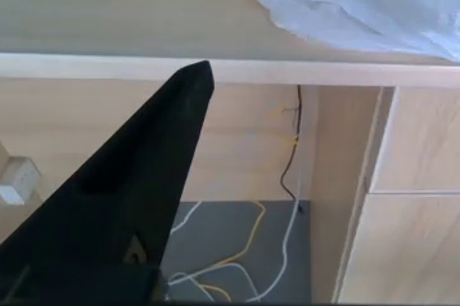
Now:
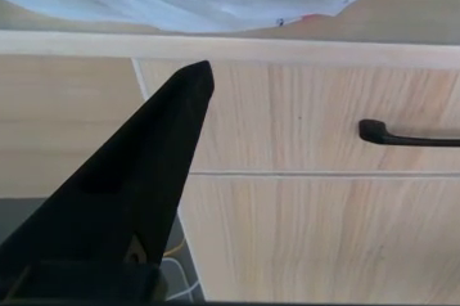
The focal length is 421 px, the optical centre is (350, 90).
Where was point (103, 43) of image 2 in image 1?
[381, 73]
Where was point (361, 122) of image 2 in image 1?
out of view
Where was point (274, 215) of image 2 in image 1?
[446, 230]
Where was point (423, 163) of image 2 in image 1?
out of view
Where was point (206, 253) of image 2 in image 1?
[360, 268]
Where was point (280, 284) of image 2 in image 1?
[416, 295]
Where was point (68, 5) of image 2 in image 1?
[349, 36]
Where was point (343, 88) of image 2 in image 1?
out of view
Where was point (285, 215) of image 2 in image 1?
[457, 230]
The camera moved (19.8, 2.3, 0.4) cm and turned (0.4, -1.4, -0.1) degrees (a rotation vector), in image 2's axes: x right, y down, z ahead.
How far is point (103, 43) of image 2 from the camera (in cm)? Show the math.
In image 1: (381, 73)
Lens distortion: small
Without the rotation = (381, 73) rotated by (-0.4, 1.4, 0.1) degrees = (391, 76)
Shift in x = 391 − 103 = 288 px
Pixels from centre = 391 − 350 = 41 px
Depth = (focal length × move right − pixels from centre × move ahead) / shift = (421 × 19.8 − 41 × 0.4) / 288 = (8335.8 − 16.4) / 288 = 8319.4 / 288 = 28.9 cm
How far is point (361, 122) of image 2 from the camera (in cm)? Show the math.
In image 1: out of view, so can't triangulate
Depth ≈ 35.4 cm
